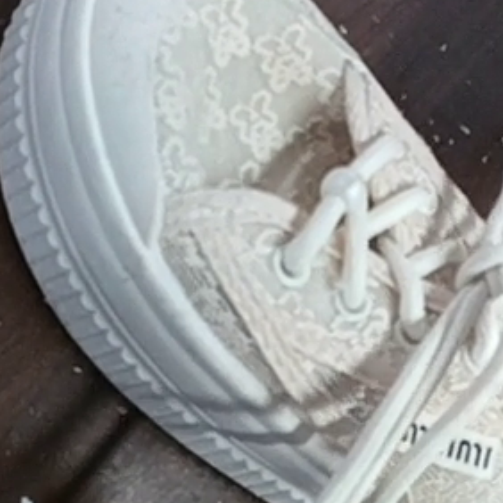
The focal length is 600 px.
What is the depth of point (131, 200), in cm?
10.7
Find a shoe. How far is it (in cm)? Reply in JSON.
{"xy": [241, 232], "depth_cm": 11.6}
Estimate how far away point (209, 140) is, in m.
0.117
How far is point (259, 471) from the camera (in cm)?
13.8
